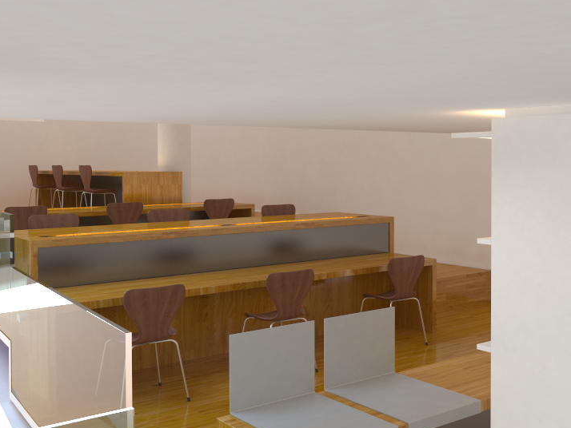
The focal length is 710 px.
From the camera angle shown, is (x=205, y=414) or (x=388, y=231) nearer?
(x=205, y=414)

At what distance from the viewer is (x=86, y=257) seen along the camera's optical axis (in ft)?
15.1

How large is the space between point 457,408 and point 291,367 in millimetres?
729

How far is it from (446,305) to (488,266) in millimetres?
776

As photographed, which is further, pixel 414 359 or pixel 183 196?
pixel 183 196

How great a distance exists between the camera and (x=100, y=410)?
289cm

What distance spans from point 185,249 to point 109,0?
174 inches

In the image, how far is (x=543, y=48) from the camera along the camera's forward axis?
100 cm

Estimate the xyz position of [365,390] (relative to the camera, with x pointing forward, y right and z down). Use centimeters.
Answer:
(332, 37, 81)

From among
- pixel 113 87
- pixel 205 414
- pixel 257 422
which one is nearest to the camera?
pixel 113 87

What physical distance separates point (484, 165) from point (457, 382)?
4.12 m

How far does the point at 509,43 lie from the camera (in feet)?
3.14

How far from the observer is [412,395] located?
325 centimetres

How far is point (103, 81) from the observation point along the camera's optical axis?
137cm

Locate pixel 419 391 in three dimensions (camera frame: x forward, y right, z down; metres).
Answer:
(3.30, 0.61, 0.81)

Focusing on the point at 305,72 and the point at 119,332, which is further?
the point at 119,332

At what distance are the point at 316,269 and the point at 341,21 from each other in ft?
14.8

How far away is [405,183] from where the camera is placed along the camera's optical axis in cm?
806

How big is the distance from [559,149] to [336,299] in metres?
4.01

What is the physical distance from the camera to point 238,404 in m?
3.04

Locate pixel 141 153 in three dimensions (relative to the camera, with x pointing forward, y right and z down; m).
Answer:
(12.16, -2.49, -1.04)

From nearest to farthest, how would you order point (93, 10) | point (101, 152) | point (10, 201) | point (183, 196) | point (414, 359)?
1. point (93, 10)
2. point (414, 359)
3. point (183, 196)
4. point (10, 201)
5. point (101, 152)

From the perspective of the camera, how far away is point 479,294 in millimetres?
7050
